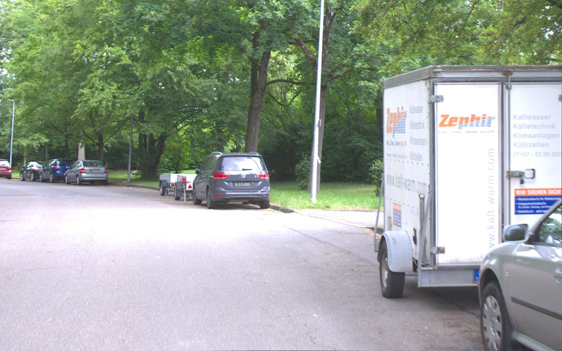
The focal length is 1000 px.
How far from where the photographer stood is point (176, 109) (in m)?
53.6

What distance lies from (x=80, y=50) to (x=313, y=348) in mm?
51119

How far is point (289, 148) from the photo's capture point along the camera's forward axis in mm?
61949

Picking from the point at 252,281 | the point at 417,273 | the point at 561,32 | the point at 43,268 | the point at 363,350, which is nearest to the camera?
the point at 363,350

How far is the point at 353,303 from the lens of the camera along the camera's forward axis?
10297mm

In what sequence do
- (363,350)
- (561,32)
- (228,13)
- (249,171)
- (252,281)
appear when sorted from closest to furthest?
(363,350), (252,281), (561,32), (249,171), (228,13)

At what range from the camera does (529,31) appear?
59.9 feet

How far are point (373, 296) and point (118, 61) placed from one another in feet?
149

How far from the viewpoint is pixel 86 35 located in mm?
57978

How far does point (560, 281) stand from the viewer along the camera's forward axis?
603cm

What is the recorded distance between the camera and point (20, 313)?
946 centimetres

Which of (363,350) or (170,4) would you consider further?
(170,4)

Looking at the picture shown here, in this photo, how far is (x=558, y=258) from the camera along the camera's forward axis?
6.24m

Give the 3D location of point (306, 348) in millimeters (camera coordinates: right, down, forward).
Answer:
(215, 1401, 8001)

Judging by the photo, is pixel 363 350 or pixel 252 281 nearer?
pixel 363 350

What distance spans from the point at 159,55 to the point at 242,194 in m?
19.5

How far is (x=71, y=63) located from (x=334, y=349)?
5156cm

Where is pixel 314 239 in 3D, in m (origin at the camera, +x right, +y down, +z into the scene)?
(0.60, 1.16, 17.16)

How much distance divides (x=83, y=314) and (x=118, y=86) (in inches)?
1717

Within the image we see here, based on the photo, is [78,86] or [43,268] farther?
[78,86]

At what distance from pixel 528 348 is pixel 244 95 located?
47.5m

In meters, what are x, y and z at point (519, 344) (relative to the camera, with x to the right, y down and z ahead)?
(1.63, 1.16, 6.80)

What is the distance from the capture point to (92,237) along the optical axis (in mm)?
17393
